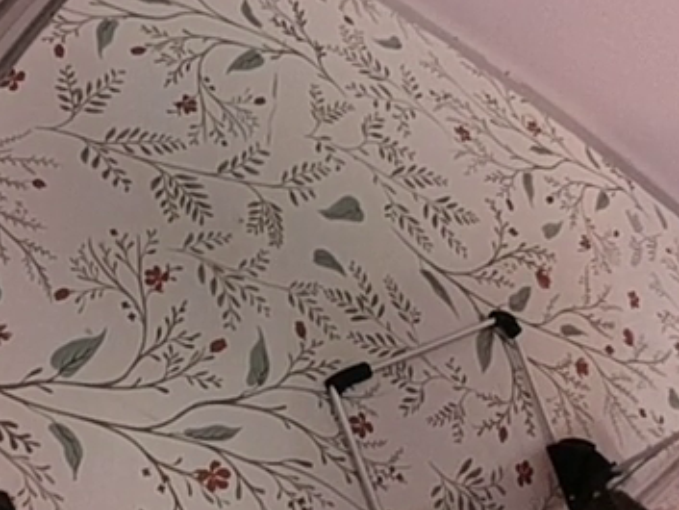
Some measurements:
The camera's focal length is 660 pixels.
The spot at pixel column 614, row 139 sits 0.61 m from the camera.
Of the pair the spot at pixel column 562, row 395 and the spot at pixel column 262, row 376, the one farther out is the spot at pixel column 562, row 395.
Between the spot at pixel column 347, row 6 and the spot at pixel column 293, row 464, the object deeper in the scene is the spot at pixel column 347, row 6.
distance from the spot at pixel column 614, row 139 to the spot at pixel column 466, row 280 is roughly 0.29 m
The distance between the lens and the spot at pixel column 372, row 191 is 0.43 m.
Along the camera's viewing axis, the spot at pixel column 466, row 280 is 0.44 m out.
